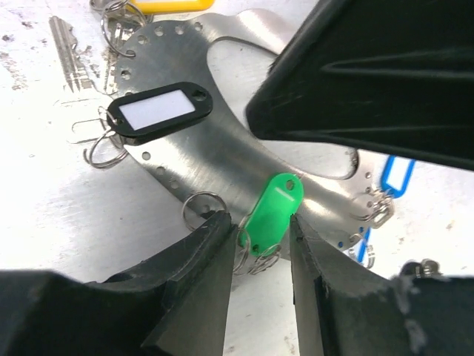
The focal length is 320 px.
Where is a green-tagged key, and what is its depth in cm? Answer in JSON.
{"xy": [266, 225], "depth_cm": 17.4}
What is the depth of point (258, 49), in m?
0.177
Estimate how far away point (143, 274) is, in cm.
7.5
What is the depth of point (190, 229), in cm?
16.5
